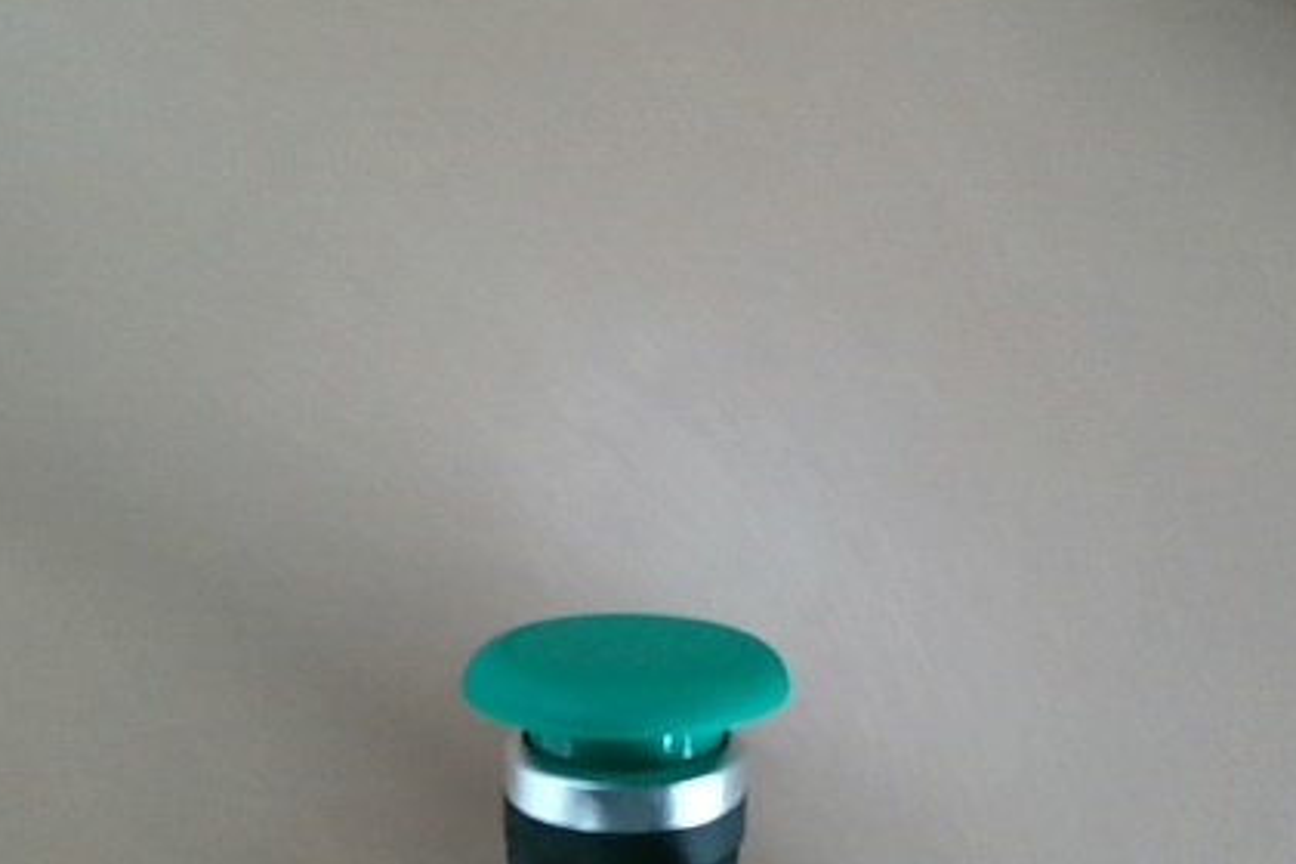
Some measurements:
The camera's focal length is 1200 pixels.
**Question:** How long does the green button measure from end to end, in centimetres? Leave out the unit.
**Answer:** 4

